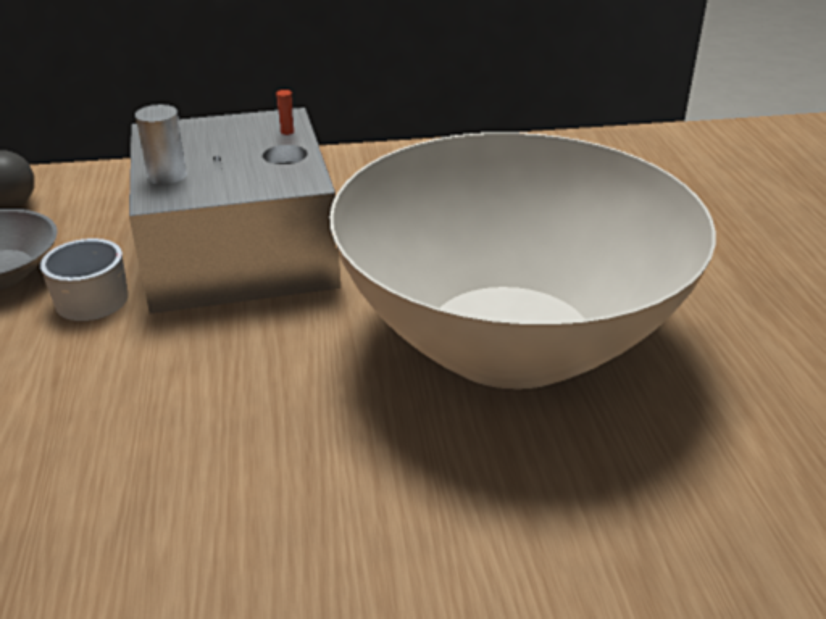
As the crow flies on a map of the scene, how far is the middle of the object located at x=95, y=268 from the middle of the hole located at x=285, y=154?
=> Around 138 millimeters.
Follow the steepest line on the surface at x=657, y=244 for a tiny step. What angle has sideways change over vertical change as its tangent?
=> Around 30 deg.
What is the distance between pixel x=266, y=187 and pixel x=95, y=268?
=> Around 131 millimeters.
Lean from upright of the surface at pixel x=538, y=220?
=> Around 36 deg.
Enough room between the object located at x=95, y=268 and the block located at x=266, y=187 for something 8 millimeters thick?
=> Yes.
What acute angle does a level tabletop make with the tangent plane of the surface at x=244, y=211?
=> Around 89 deg.
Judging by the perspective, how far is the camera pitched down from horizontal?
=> Around 36 deg.
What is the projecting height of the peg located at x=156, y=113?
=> Around 42 millimeters.
